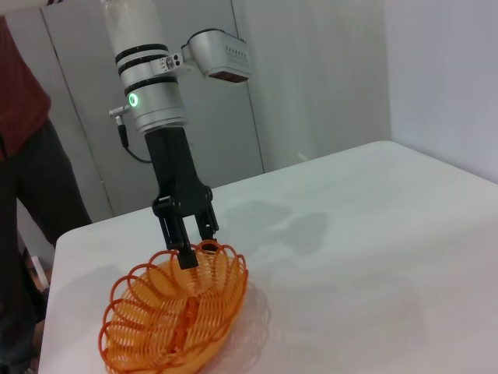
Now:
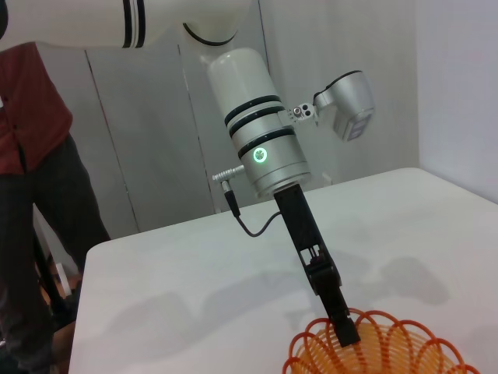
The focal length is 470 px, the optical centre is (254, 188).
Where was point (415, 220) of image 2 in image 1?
[387, 194]
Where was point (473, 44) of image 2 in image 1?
[440, 12]
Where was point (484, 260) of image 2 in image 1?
[455, 229]
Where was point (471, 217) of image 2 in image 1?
[442, 188]
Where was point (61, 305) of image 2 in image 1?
[39, 297]
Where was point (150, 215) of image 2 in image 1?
[126, 203]
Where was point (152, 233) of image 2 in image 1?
[122, 219]
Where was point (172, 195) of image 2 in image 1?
[148, 182]
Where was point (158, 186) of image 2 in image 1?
[133, 173]
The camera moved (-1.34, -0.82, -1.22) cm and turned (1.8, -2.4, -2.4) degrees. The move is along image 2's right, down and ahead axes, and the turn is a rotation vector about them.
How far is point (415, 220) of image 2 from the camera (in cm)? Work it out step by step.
Match in image 1: (387, 194)
Lens distortion: small
Without the rotation = (387, 194) rotated by (-1.8, 2.4, 2.4) degrees = (408, 215)
Shift in x = 408 − 415 = -7 px, too small to triangulate
Depth by eye ≈ 68.4 cm
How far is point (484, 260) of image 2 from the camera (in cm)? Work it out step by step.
Match in image 1: (455, 229)
Lens distortion: small
Without the rotation = (455, 229) rotated by (-1.8, 2.4, 2.4) degrees = (477, 254)
Shift in x = 477 − 484 = -7 px, too small to triangulate
Depth by eye ≈ 57.0 cm
